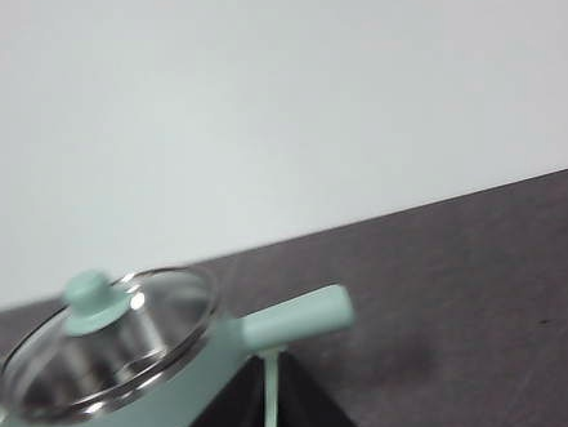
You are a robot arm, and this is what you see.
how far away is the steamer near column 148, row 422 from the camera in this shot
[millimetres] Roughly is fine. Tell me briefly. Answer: 332 millimetres, roughly.
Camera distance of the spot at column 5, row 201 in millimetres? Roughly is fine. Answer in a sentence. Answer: I'd say 869 millimetres.
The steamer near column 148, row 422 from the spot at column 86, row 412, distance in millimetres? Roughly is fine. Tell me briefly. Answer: Roughly 35 millimetres in a straight line.
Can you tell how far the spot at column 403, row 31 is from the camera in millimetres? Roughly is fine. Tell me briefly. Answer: Depth: 698 millimetres.
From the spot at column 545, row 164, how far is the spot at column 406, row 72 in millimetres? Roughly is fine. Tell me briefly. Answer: Looks like 206 millimetres.
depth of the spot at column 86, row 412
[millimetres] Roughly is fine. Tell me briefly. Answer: Somewhere near 323 millimetres.
